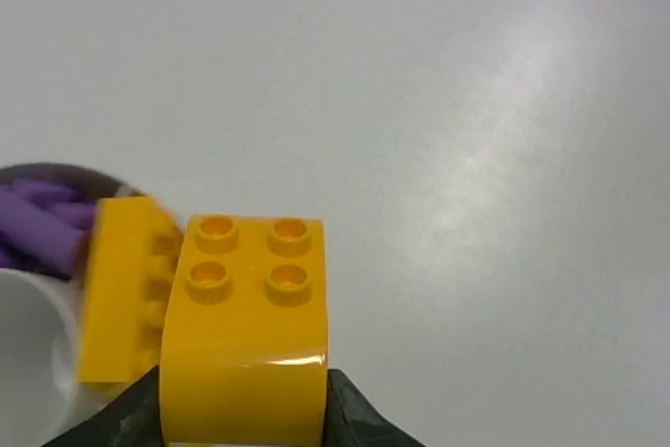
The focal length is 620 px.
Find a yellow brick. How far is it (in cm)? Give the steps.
Pixel: (243, 352)
Opposite edges: (166, 329), (327, 333)
Size in pixels = sqrt((327 - 166)**2 + (333 - 329)**2) = 161 px
Physical size ~ 3.1 cm
Depth = focal length * physical size / size in pixels = 620 * 3.1 / 161 = 11.9 cm
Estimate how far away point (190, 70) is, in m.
0.314
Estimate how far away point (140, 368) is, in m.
0.183
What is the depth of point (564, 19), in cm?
28.6
